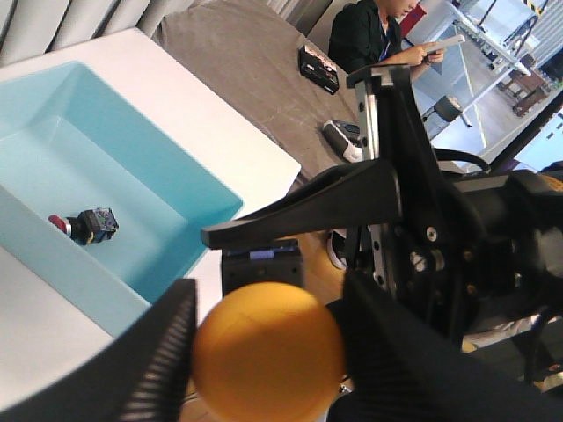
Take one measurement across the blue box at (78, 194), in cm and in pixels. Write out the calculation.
Actual size ~ 25.3 cm
Edges: (22, 261), (145, 117)
Size in pixels = sqrt((145 - 22)**2 + (261 - 117)**2) = 189 px
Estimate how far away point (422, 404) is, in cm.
7.0
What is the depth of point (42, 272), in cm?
49.7
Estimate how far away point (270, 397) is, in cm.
9.7
